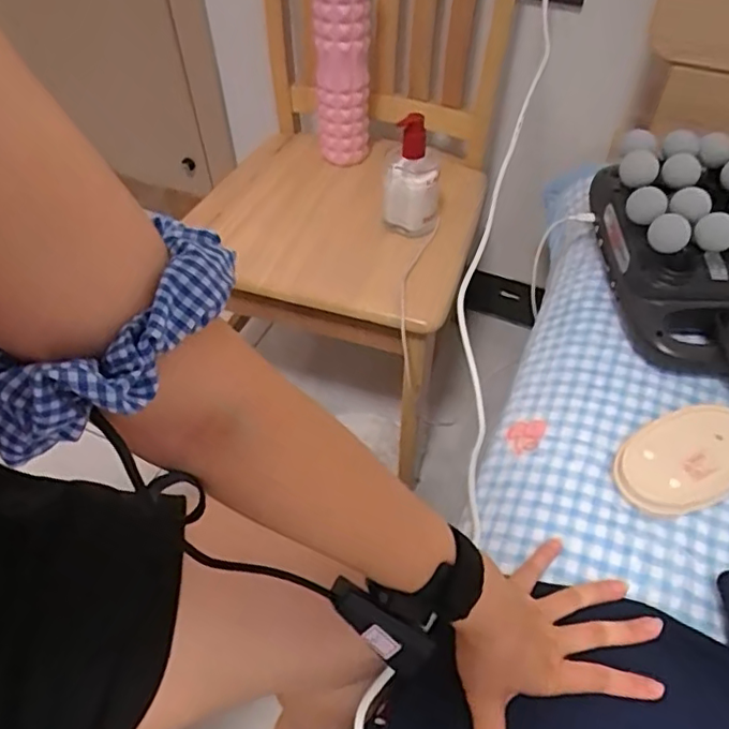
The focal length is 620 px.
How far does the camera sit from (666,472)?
52.2 cm

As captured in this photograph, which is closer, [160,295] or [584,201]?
[160,295]

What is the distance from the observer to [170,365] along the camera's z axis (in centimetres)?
29.0

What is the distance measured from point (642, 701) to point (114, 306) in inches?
16.52

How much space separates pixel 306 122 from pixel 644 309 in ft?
2.097

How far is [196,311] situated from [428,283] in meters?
0.901

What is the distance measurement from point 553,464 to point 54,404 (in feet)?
1.396

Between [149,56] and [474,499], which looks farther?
[149,56]

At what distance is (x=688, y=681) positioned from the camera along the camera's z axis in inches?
16.81

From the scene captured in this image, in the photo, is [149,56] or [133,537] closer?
[133,537]

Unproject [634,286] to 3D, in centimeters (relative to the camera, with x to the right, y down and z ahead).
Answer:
(26.8, -7.7, 61.8)

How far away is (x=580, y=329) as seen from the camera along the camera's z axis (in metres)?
0.641

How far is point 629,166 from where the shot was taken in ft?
2.104

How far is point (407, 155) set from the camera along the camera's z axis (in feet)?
2.560

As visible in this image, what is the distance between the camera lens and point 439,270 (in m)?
1.121

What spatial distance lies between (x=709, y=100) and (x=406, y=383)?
492 mm

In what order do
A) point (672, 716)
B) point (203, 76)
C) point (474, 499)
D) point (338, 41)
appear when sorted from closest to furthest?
point (672, 716) → point (474, 499) → point (338, 41) → point (203, 76)

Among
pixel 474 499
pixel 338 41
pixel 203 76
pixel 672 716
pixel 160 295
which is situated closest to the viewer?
pixel 160 295

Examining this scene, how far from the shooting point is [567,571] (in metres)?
0.487

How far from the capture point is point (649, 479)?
1.708 feet

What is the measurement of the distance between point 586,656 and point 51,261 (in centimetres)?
41.8

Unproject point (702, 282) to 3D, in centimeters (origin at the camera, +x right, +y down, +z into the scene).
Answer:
(32.1, -7.8, 59.0)

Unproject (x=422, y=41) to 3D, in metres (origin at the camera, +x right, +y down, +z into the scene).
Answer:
(0.090, -0.496, 0.955)
